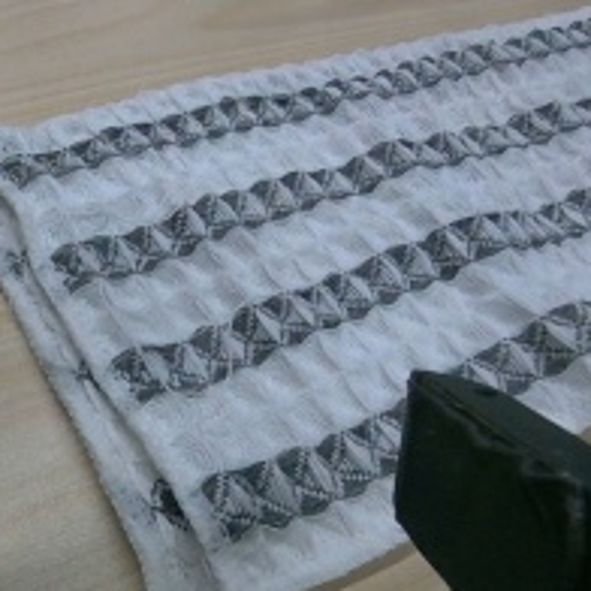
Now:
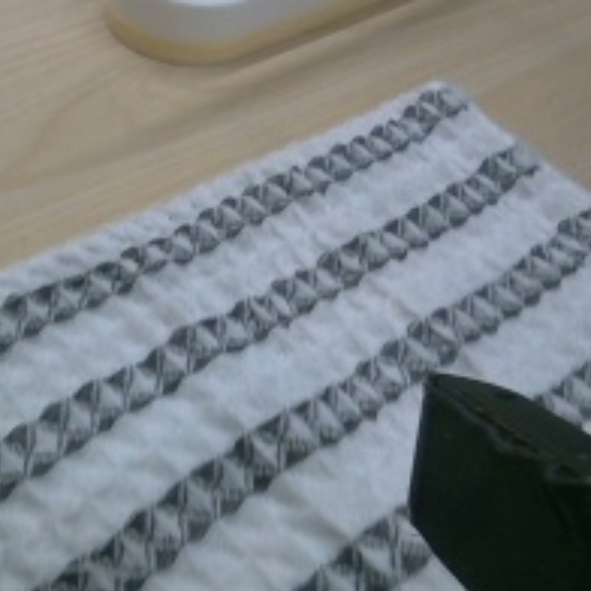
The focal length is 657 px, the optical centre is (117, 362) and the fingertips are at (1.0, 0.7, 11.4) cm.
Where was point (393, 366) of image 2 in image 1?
[577, 211]
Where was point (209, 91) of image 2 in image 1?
out of view
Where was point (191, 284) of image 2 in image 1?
[390, 116]
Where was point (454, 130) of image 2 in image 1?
out of view
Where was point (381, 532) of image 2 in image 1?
[568, 313]
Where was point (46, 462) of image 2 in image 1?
[256, 220]
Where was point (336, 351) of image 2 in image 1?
[523, 189]
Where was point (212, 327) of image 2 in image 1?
[410, 147]
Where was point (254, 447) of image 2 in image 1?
[447, 240]
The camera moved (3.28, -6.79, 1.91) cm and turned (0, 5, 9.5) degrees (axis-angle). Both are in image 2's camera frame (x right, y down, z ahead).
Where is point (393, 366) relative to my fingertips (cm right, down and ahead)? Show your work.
In image 1: (577, 211)
Lens distortion: small
Without the rotation = (577, 211) rotated by (0, -5, -9.5) degrees = (468, 154)
Disparity in y = 154 - 366 = -212 px
Pixels from centre = 154 - 362 = -208 px
Depth = (focal length · move down - pixels from centre · move ahead) / disparity = (657 · (-6.79) - (-208) · 1.91) / (-212) = (-4461.03 - (-397.28)) / (-212) = -4063.75 / (-212) = 19.2 cm
Right of the camera = (x - centre x) · depth / focal length = (393 - 117) · 19.2 / 657 = 8.1 cm
Down from the camera = (y - centre y) · depth / focal length = (366 - 362) · 19.2 / 657 = 0.1 cm
Offset = (right, down, depth) - fingertips = (8.1, 0.1, 19.2) - (1.0, 0.7, 11.4) = (7.1, -0.6, 7.8) cm
Between the fingers? no
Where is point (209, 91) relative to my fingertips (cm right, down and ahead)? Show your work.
In image 1: out of view, so can't triangulate
Estimated depth ≈ 24.9 cm
Right of the camera = (x - centre x) · depth / focal length = (209 - 117) · 24.9 / 657 = 3.5 cm
Down from the camera = (y - centre y) · depth / focal length = (91 - 362) · 24.9 / 657 = -10.3 cm
Offset = (right, down, depth) - fingertips = (3.5, -10.3, 24.9) - (1.0, 0.7, 11.4) = (2.5, -11.0, 13.5) cm
Between the fingers? no
